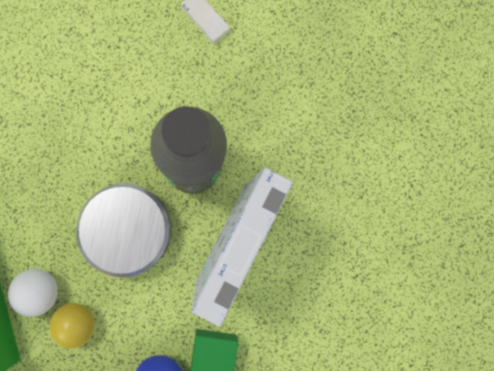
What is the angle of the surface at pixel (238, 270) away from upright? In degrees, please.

90 deg.

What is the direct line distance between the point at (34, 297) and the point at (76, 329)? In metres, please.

0.05 metres.

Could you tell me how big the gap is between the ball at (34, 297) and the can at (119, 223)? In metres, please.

0.04 metres.

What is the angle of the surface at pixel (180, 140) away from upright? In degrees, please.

90 deg.

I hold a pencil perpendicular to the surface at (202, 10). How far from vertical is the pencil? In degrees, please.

0 deg.

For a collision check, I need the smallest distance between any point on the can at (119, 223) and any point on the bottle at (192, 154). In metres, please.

0.02 metres.

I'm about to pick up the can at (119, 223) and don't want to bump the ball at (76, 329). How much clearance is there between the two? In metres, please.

0.04 metres.

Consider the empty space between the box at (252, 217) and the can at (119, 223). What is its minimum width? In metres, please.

0.04 metres.

